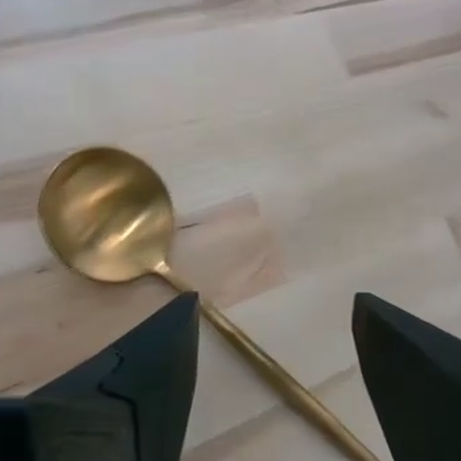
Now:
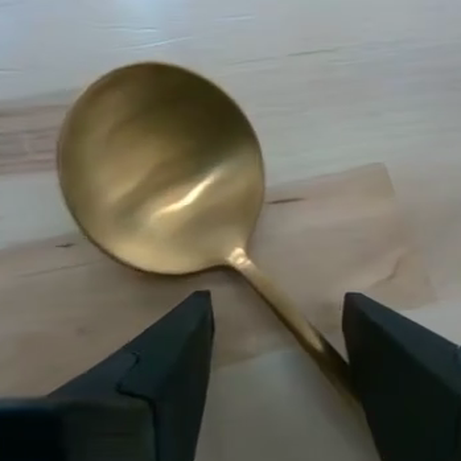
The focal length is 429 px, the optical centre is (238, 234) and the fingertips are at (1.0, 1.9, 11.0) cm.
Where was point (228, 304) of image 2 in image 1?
[156, 297]
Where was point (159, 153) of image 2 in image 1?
[108, 206]
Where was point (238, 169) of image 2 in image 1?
[158, 210]
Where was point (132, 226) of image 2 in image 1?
[89, 255]
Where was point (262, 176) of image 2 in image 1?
[171, 213]
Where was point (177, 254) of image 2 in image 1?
[123, 268]
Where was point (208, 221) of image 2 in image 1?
[141, 245]
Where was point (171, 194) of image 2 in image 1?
[117, 231]
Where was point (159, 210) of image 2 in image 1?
[110, 242]
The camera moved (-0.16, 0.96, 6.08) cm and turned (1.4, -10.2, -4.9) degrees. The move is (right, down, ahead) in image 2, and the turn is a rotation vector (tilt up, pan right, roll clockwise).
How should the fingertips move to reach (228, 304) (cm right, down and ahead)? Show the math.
Match in image 1: (156, 297)
Lens distortion: small
With the camera's turn undone = (156, 297) rotated by (-1.4, 10.2, 4.9) degrees = (228, 303)
Parallax in y = 303 - 304 = -1 px, too small to triangulate
Depth by eye ~ 10.9 cm
Right of the camera = (x - centre x) * depth / focal length = (228 - 238) * 10.9 / 429 = -0.3 cm
Down from the camera = (y - centre y) * depth / focal length = (304 - 234) * 10.9 / 429 = 1.8 cm
From the fingertips = (right, down, depth) - fingertips = (-0.3, 1.8, 10.9) - (1.0, 1.9, 11.0) = (-1.3, -0.1, -0.1) cm
If I closed now, would that point be between the fingertips? yes
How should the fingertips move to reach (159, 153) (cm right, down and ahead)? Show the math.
Match in image 1: (108, 206)
Lens distortion: small
With the camera's turn undone = (108, 206) rotated by (-1.4, 10.2, 4.9) degrees = (190, 210)
Parallax in y = 210 - 153 = 57 px
Pixels from centre = 210 - 234 = -24 px
Depth = (focal length * move down - pixels from centre * move ahead) / parallax = (429 * 0.96 - (-24) * 6.08) / 57 = (411.84 - (-145.92)) / 57 = 557.76 / 57 = 9.8 cm
Right of the camera = (x - centre x) * depth / focal length = (159 - 238) * 9.8 / 429 = -1.8 cm
Down from the camera = (y - centre y) * depth / focal length = (153 - 234) * 9.8 / 429 = -1.9 cm
From the fingertips = (right, down, depth) - fingertips = (-1.8, -1.9, 9.8) - (1.0, 1.9, 11.0) = (-2.8, -3.8, -1.2) cm
If I closed now, would that point be between the fingertips? no
